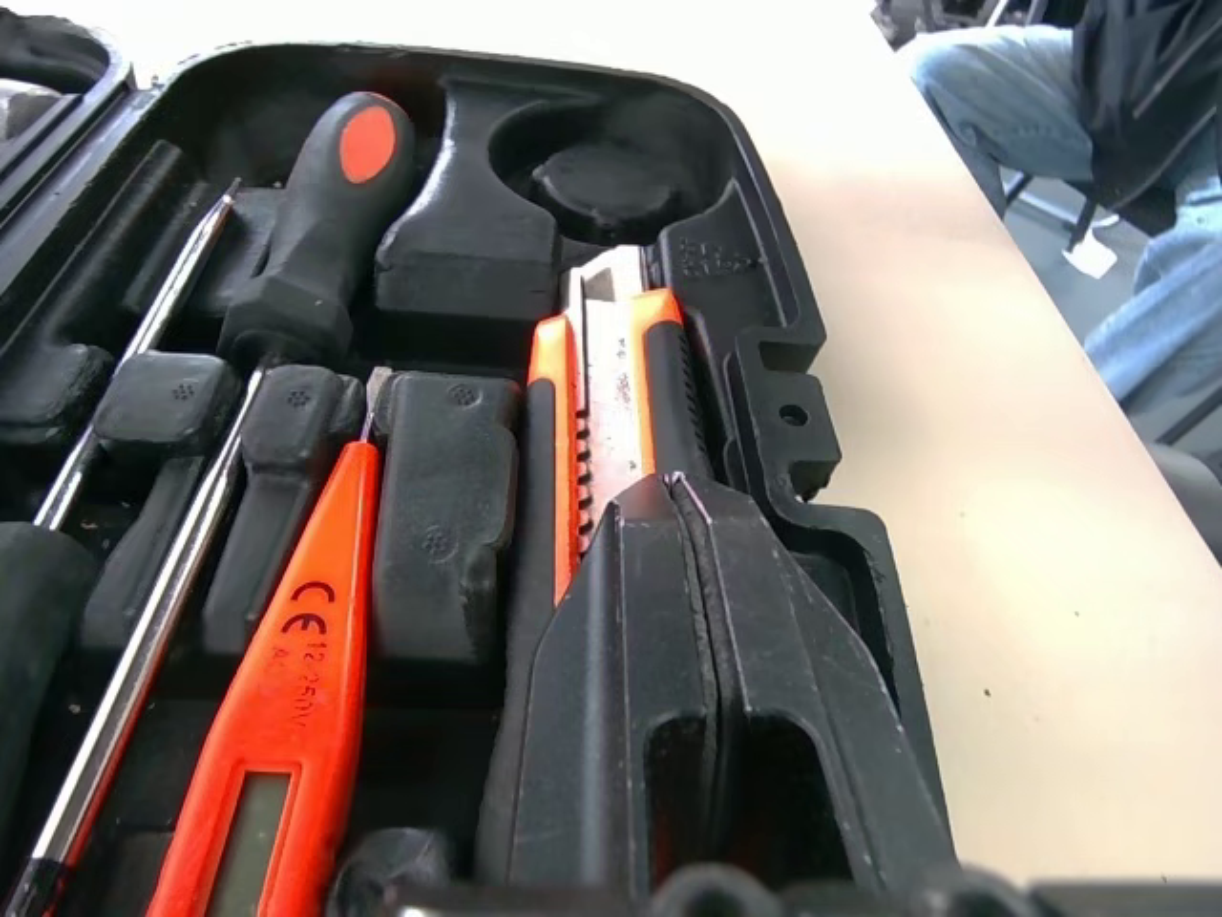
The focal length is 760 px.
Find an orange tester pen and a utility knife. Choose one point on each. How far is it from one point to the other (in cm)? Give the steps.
Orange tester pen: pixel (287, 705), depth ≈ 9.1 cm
Utility knife: pixel (613, 384), depth ≈ 13.6 cm
Difference across the image ≈ 5.9 cm
Depth difference = 13.6 - 9.1 = 4.5 cm
Total distance = sqrt(difference across the image^2 + depth difference^2) = sqrt(5.9^2 + 4.5^2) = 7.4 cm
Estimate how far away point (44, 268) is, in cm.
13.0
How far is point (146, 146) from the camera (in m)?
0.160
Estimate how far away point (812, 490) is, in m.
0.118
